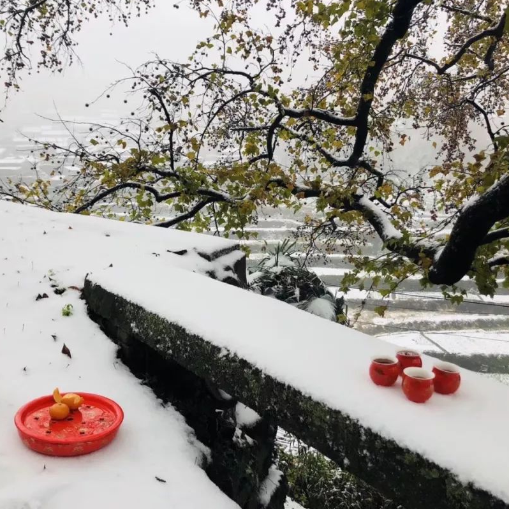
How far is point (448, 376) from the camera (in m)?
1.46
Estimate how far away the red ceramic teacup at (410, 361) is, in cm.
154.8
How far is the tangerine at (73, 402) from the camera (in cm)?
164.4
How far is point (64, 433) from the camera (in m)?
1.58
